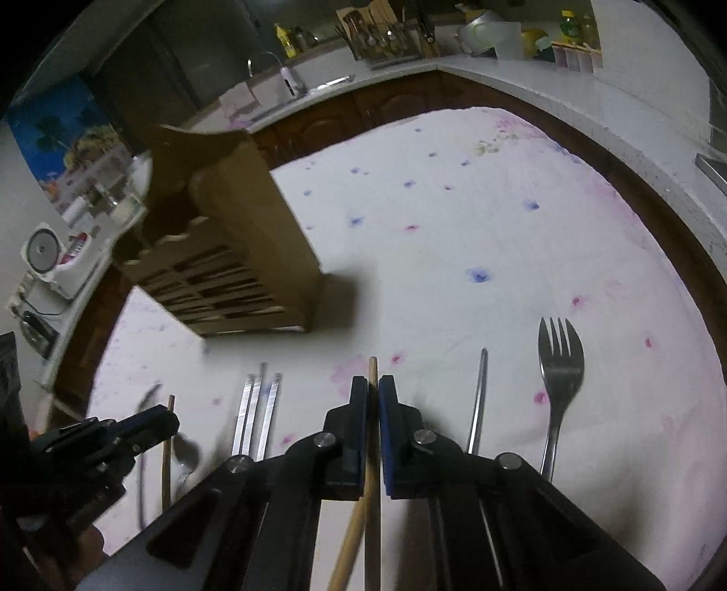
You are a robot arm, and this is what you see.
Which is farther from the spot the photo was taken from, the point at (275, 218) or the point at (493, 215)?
the point at (493, 215)
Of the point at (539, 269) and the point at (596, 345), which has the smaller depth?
the point at (596, 345)
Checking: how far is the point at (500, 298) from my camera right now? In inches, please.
6.7 inches
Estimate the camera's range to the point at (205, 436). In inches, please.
7.2 inches
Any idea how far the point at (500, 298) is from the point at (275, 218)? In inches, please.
6.3 inches
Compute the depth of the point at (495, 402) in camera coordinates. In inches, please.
5.4 inches
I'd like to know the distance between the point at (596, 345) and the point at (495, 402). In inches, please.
3.0 inches
